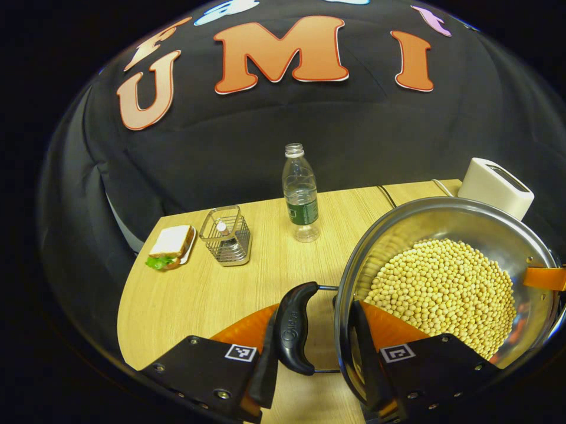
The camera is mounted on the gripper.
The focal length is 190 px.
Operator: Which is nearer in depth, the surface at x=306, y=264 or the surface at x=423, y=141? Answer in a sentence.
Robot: Measured from the camera, the closer of the surface at x=306, y=264 and the surface at x=423, y=141 is the surface at x=306, y=264.
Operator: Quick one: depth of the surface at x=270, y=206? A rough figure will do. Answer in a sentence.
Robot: The surface at x=270, y=206 lies at roughly 0.53 meters from the camera.
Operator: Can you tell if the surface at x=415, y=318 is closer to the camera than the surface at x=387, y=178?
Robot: Yes.
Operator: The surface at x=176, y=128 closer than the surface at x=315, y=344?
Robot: No.
